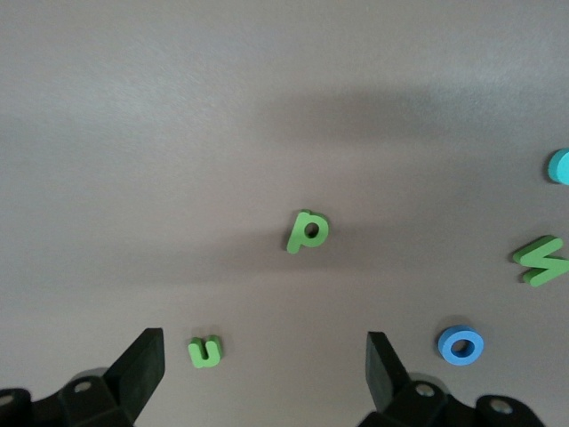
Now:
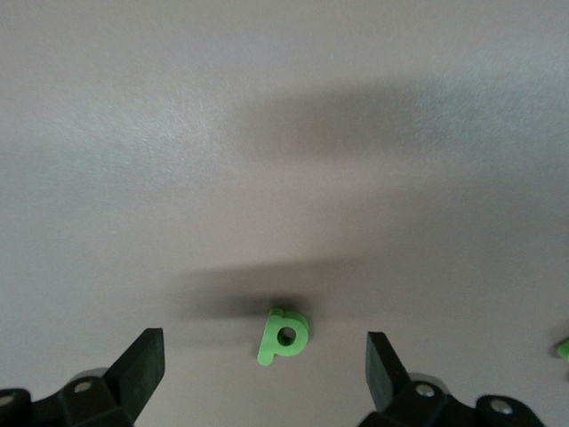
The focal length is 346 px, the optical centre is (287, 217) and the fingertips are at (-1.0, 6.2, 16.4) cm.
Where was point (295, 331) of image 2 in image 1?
[318, 226]
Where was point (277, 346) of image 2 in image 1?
[303, 237]
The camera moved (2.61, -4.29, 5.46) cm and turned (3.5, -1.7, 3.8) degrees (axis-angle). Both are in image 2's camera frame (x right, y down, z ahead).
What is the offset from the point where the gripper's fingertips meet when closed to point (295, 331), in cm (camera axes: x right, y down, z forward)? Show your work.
In image 1: (318, 226)
Lens distortion: small
With the camera's turn undone = (318, 226) rotated by (-3.5, 1.7, -3.8) degrees = (330, 245)
Parallax in y = 245 - 331 = -86 px
Pixels from centre = 245 - 217 = 28 px
Depth = (focal length · move down - pixels from centre · move ahead) / parallax = (346 · (-4.29) - 28 · 5.46) / (-86) = (-1484.34 - 152.88) / (-86) = -1637.22 / (-86) = 19.0 cm
Right of the camera = (x - centre x) · depth / focal length = (295 - 287) · 19.0 / 346 = 0.4 cm
Down from the camera = (y - centre y) · depth / focal length = (331 - 217) · 19.0 / 346 = 6.3 cm
From the fingertips = (right, down, depth) - fingertips = (0.4, 6.3, 19.0) - (-1.0, 6.2, 16.4) = (1.4, 0.1, 2.6) cm
If I closed now, would that point be between the fingertips? no
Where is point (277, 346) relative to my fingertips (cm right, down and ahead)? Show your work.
In image 1: (303, 237)
Lens distortion: small
With the camera's turn undone = (303, 237) rotated by (-3.5, 1.7, -3.8) degrees = (315, 257)
Parallax in y = 257 - 346 = -89 px
Pixels from centre = 257 - 217 = 40 px
Depth = (focal length · move down - pixels from centre · move ahead) / parallax = (346 · (-4.29) - 40 · 5.46) / (-89) = (-1484.34 - 218.4) / (-89) = -1702.74 / (-89) = 19.1 cm
Right of the camera = (x - centre x) · depth / focal length = (277 - 287) · 19.1 / 346 = -0.6 cm
Down from the camera = (y - centre y) · depth / focal length = (346 - 217) · 19.1 / 346 = 7.1 cm
From the fingertips = (right, down, depth) - fingertips = (-0.6, 7.1, 19.1) - (-1.0, 6.2, 16.4) = (0.4, 0.9, 2.7) cm
If I closed now, would that point be between the fingertips? no
